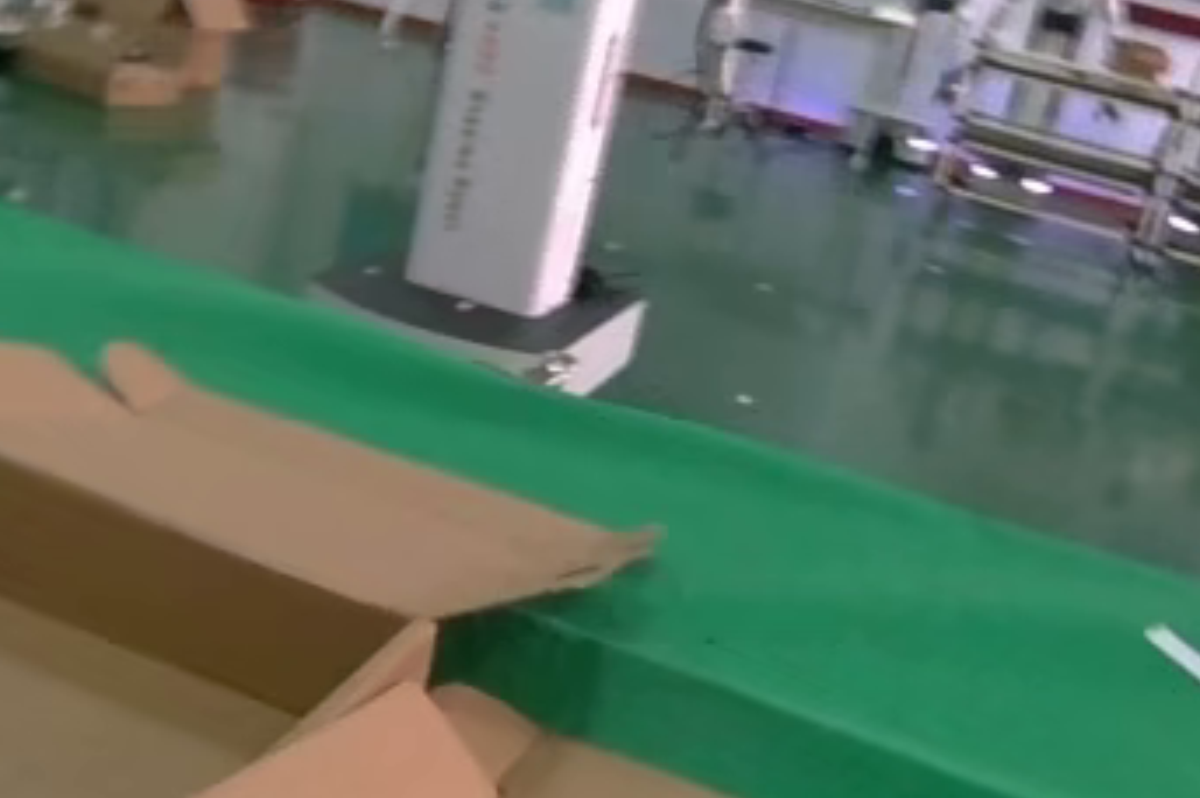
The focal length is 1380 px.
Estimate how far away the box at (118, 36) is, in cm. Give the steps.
Actual size ≈ 64.4 cm
Opposite edges: (54, 24), (226, 57)
Size in the image = sqrt((226 - 54)^2 + (57 - 24)^2) = 175 px
Distance = focal length * actual size / size in the image = 1380 * 64.4 / 175 = 507.8 cm
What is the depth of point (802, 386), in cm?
351.4
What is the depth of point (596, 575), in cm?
54.2
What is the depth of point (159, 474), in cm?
57.2
